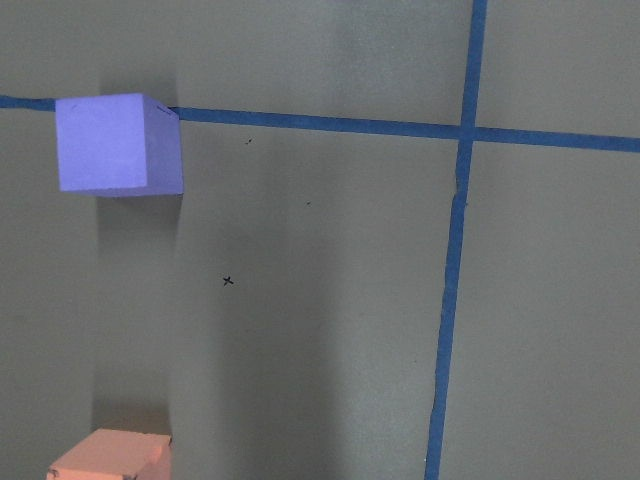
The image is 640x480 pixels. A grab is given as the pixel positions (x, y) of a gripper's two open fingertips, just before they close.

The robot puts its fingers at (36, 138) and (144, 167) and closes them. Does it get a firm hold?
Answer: No

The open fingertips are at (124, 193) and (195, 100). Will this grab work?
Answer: No

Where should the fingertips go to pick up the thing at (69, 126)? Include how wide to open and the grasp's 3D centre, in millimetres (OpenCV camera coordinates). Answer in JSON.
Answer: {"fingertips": [[95, 208], [130, 90]], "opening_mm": 87, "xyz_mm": [-147, -63, 327]}

